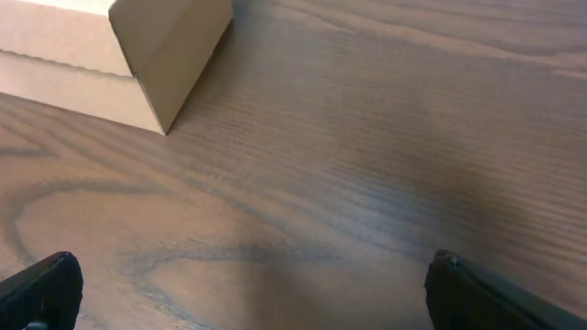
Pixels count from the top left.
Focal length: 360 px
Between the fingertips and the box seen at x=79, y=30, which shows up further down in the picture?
the fingertips
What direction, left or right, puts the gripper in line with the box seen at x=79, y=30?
left
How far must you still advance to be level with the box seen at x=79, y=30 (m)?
0.115 meters
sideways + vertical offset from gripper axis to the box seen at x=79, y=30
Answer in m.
0.085 meters to the left and 0.050 meters up
